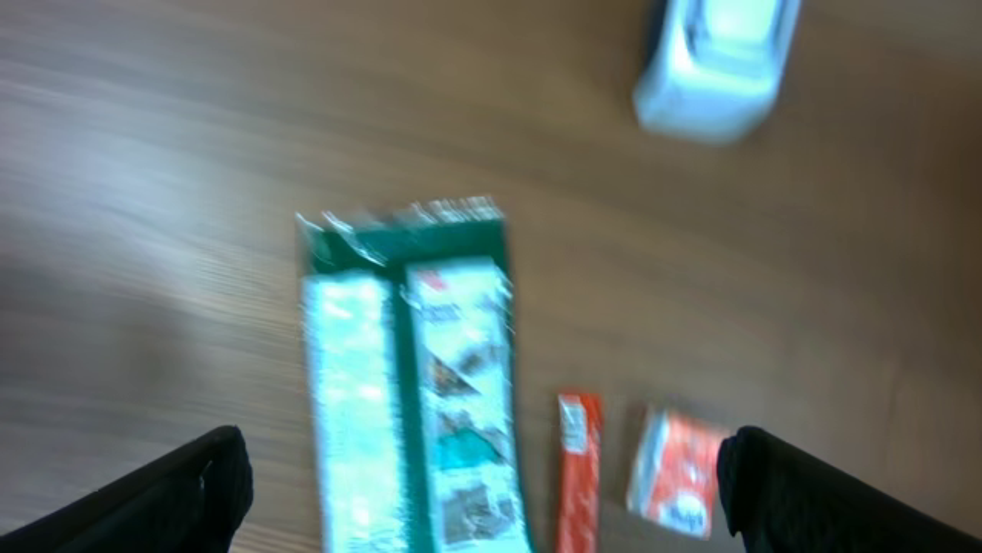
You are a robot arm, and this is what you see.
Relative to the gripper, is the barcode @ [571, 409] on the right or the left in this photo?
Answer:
Right.
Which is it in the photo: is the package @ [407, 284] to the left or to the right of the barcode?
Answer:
Left.
